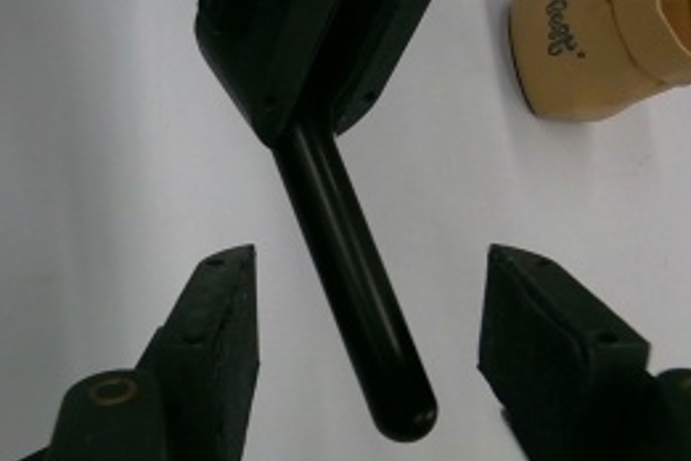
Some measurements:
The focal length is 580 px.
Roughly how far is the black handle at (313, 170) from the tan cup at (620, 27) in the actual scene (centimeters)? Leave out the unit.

22

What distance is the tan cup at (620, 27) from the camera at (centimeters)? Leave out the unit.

25

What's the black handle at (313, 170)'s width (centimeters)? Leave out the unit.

1

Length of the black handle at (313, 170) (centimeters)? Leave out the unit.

6

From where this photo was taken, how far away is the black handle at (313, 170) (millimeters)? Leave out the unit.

107

